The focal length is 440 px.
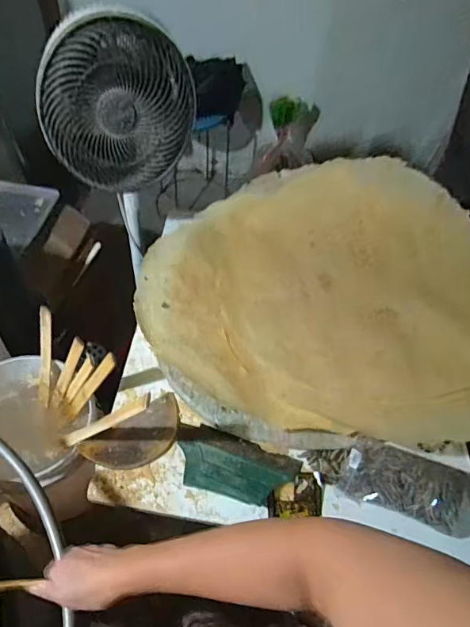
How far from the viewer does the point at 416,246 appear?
110.7 cm

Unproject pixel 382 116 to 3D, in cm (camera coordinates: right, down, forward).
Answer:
(58.2, -75.6, 223.3)

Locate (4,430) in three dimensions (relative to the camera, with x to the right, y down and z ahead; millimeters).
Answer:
(-499, 252, 866)

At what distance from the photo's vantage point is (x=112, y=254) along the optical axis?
150.1cm

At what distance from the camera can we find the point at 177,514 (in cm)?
70.2

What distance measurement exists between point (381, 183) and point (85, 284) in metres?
0.859

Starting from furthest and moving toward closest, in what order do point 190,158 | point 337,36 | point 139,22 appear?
point 190,158 → point 337,36 → point 139,22

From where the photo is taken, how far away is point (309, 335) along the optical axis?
0.946 meters

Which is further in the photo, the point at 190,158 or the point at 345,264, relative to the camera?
the point at 190,158

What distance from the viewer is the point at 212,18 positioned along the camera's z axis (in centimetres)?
208.3

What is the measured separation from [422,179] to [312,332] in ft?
1.496

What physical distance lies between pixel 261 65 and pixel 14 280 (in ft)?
5.227

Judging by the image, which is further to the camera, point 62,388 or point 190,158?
point 190,158

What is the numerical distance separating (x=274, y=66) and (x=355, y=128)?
434mm

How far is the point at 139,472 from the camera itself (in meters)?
0.743

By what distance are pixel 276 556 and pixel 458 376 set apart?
62.2cm

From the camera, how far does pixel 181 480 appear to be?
74.4 cm

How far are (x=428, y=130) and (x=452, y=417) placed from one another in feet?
5.481

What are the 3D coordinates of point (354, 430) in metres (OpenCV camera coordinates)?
(0.201, 0.211, 0.772)

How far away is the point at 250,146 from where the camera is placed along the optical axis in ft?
7.756

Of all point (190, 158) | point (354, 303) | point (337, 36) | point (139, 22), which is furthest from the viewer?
point (190, 158)

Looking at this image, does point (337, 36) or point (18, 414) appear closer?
point (18, 414)

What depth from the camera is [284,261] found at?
107.5 centimetres
